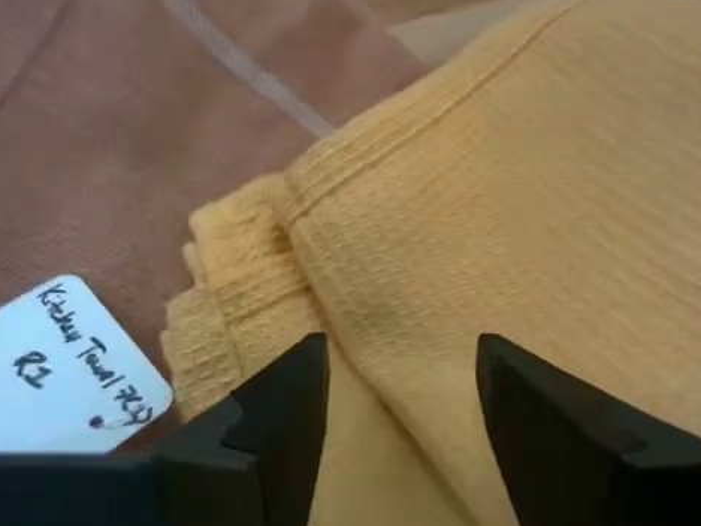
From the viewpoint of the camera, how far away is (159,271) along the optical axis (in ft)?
0.50

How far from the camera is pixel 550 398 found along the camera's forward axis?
0.07m

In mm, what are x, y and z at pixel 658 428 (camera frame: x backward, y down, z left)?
(-63, 22, -41)

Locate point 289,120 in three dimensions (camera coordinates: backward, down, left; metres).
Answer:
(-0.172, -0.051, 0.022)

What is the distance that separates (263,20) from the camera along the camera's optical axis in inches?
6.93

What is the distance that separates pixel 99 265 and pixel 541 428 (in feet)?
0.43

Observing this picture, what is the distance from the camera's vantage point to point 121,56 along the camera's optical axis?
16.2cm

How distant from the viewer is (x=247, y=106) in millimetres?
171

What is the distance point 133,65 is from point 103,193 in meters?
0.04

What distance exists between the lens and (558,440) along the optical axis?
2.74 inches

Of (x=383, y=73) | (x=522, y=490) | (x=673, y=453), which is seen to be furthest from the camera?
(x=383, y=73)

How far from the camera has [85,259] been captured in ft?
0.49

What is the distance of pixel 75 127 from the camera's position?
0.512 feet

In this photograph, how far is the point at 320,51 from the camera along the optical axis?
180 mm

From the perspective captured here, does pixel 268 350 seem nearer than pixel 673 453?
No

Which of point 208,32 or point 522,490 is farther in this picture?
point 208,32

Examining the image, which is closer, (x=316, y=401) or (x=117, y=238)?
(x=316, y=401)

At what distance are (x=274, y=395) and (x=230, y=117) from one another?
4.80 inches

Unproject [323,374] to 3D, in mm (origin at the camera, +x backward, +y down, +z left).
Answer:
(-93, 22, 5)

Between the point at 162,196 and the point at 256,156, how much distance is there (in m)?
0.03

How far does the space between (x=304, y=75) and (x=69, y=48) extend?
0.08 m

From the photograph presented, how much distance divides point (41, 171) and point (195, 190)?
0.05m

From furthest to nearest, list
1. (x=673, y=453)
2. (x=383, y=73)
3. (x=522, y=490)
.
(x=383, y=73)
(x=522, y=490)
(x=673, y=453)
